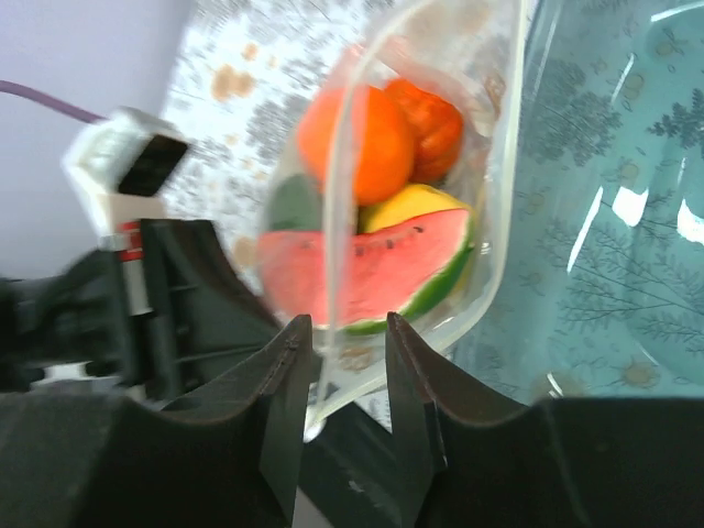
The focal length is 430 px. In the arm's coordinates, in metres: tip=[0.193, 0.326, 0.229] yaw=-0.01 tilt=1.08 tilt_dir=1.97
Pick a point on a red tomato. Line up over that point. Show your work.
Red tomato: pixel (437, 125)
Spot straight below the gripper: (523, 310)
Offset right in the picture ≈ -0.033 m
Offset up in the picture ≈ 0.124 m
Picture right, in the arm's axes = (cos(yaw), sin(yaw)) = (cos(-0.01), sin(-0.01)) = (1.000, -0.010)
Picture up, in the arm's axes = (-sin(yaw), cos(yaw)) = (0.010, 1.000)
Move = offset right × picture right + offset up × picture up = -0.033 × (1.000, -0.010) + 0.124 × (0.010, 1.000) = (-0.032, 0.124) m
Target = tip + move = (0.193, 0.326) + (-0.032, 0.124) = (0.161, 0.450) m
Distance to move = √((-0.032)² + 0.124²) = 0.128 m
Lined up before the move (within 0.02 m)? 0.128 ≥ 0.02, so no
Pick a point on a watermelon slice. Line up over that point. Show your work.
Watermelon slice: pixel (363, 270)
Spot straight below the gripper: (523, 310)
Offset right in the picture ≈ -0.057 m
Offset up in the picture ≈ 0.025 m
Picture right, in the arm's axes = (cos(yaw), sin(yaw)) = (cos(-0.01), sin(-0.01)) = (1.000, -0.010)
Picture up, in the arm's axes = (-sin(yaw), cos(yaw)) = (0.010, 1.000)
Move = offset right × picture right + offset up × picture up = -0.057 × (1.000, -0.010) + 0.025 × (0.010, 1.000) = (-0.057, 0.026) m
Target = tip + move = (0.193, 0.326) + (-0.057, 0.026) = (0.136, 0.352) m
Distance to move = √((-0.057)² + 0.026²) = 0.063 m
Lined up before the move (within 0.02 m)? 0.063 ≥ 0.02, so no
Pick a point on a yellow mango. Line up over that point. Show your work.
Yellow mango: pixel (406, 205)
Spot straight below the gripper: (523, 310)
Offset right in the picture ≈ -0.040 m
Offset up in the picture ≈ 0.066 m
Picture right, in the arm's axes = (cos(yaw), sin(yaw)) = (cos(-0.01), sin(-0.01)) = (1.000, -0.010)
Picture up, in the arm's axes = (-sin(yaw), cos(yaw)) = (0.010, 1.000)
Move = offset right × picture right + offset up × picture up = -0.040 × (1.000, -0.010) + 0.066 × (0.010, 1.000) = (-0.039, 0.066) m
Target = tip + move = (0.193, 0.326) + (-0.039, 0.066) = (0.154, 0.392) m
Distance to move = √((-0.039)² + 0.066²) = 0.077 m
Lined up before the move (within 0.02 m)? 0.077 ≥ 0.02, so no
